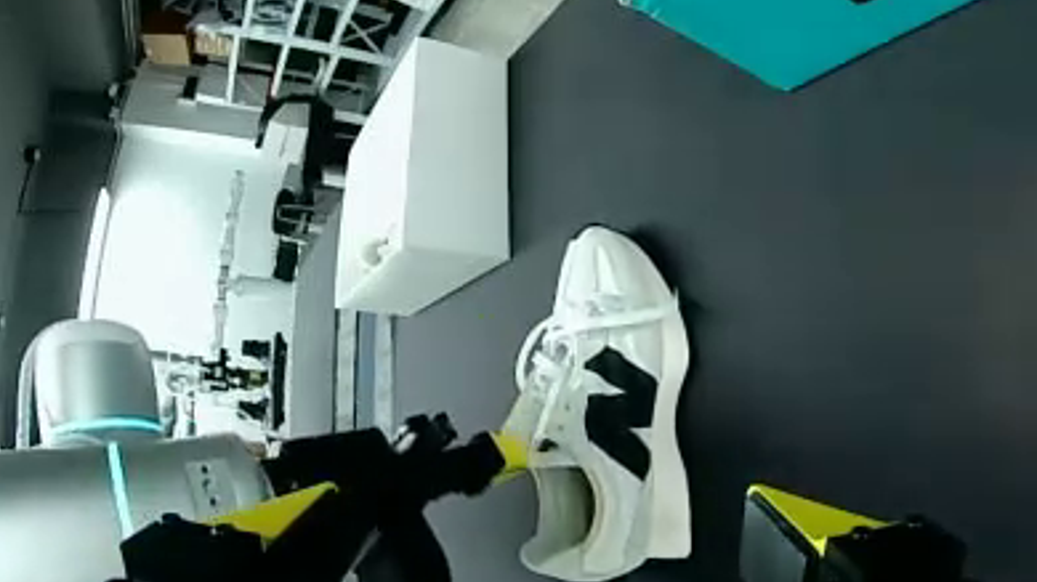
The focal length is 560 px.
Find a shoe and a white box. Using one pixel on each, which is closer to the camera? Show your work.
Shoe: pixel (602, 368), depth ≈ 40.8 cm
White box: pixel (426, 216), depth ≈ 63.5 cm
Depths: 40.8 < 63.5
Closer to the camera: shoe
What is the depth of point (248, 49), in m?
4.233
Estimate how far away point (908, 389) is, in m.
0.269
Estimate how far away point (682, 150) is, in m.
0.452
